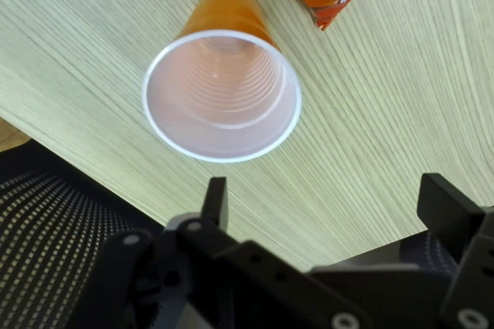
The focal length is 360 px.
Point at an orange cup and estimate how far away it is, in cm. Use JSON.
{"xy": [221, 88], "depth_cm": 28.7}
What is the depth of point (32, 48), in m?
0.306
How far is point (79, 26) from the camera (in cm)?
29.5
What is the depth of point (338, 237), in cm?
51.0
